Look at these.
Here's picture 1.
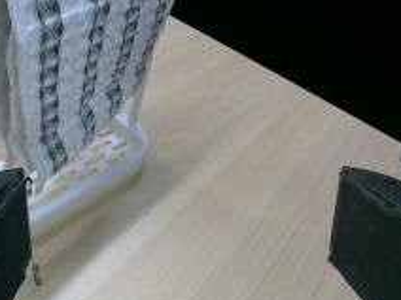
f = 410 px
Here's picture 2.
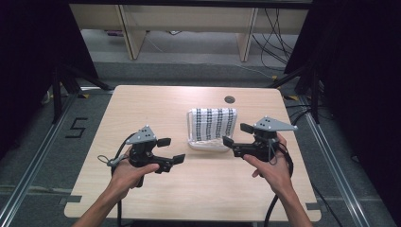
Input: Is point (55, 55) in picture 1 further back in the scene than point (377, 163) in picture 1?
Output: no
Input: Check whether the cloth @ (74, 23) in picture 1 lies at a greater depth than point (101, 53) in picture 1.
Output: no
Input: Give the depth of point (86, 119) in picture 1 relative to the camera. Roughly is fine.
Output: about 25cm
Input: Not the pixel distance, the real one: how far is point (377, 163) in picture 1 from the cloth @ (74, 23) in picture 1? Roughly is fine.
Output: about 38cm
